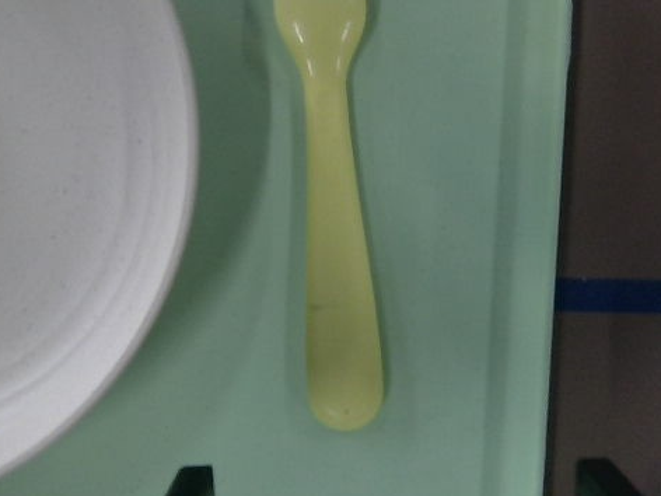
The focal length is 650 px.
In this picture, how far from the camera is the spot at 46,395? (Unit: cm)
18.2 centimetres

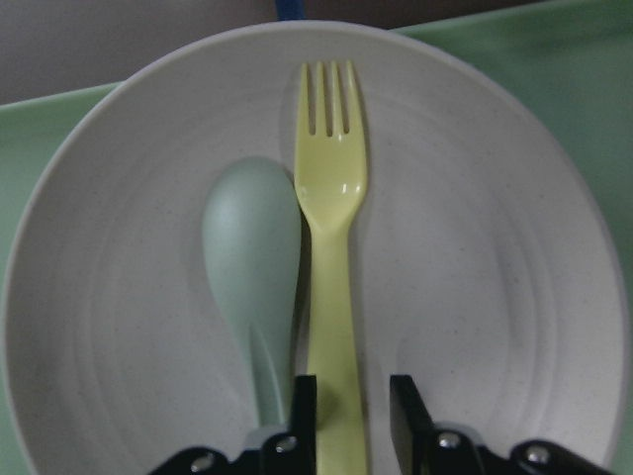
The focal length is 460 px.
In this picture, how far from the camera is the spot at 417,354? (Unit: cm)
16.4 centimetres

